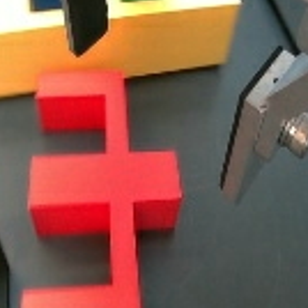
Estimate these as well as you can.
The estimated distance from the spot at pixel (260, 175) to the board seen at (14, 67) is 21 centimeters.
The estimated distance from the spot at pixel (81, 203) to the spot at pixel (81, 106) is 7 centimeters.
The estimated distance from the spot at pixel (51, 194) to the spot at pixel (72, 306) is 6 centimeters.
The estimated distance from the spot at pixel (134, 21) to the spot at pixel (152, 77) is 5 centimeters.
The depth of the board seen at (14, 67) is 28 centimeters.
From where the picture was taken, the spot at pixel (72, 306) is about 20 centimeters away.
